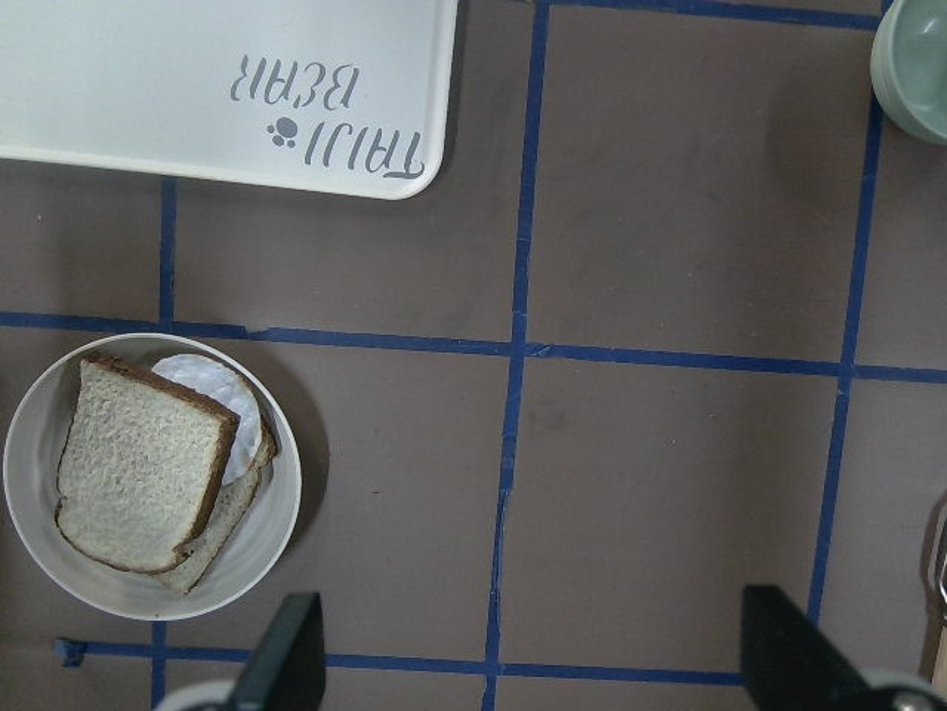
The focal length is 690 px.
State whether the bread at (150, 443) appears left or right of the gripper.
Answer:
left
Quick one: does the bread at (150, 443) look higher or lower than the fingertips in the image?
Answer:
higher
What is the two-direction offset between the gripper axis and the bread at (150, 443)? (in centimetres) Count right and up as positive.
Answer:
(-22.2, -3.0)
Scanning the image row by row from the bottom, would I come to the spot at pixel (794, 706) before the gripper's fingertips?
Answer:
yes
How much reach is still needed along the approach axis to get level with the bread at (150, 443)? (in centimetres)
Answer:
27.9
